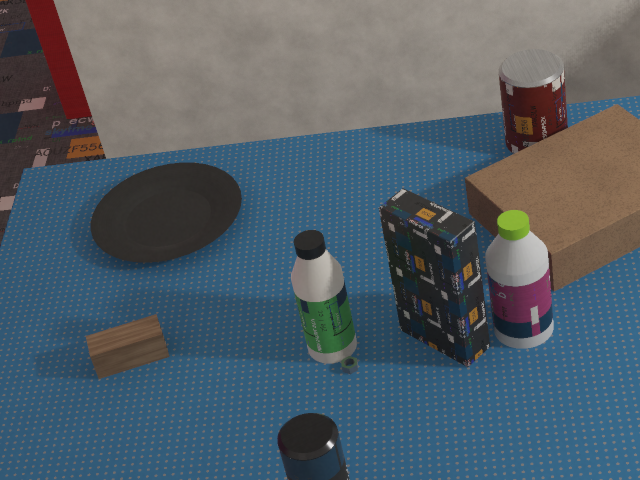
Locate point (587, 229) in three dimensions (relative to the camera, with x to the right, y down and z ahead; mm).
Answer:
(278, -11, 1456)

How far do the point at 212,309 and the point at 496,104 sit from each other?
774mm

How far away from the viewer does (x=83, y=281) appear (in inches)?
63.43

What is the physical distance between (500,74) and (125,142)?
0.80 m

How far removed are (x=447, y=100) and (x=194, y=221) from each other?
2.058 ft

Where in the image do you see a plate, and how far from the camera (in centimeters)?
(166,212), 167.6 centimeters

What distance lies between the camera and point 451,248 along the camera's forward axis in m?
1.31

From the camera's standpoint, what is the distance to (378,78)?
212.0 cm

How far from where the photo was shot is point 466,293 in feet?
4.44

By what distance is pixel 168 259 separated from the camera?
5.221 feet

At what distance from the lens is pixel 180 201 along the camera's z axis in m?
1.69

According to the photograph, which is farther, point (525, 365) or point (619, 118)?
point (619, 118)

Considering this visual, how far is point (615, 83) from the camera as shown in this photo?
2.12 meters

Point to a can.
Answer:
(532, 97)

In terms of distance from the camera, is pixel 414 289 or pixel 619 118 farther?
pixel 619 118

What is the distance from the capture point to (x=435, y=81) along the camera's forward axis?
2121 millimetres

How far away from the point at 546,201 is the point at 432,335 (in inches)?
8.01

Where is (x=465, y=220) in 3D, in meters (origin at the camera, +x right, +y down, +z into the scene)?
(0.137, -0.018, 1.320)

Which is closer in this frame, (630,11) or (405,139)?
(405,139)
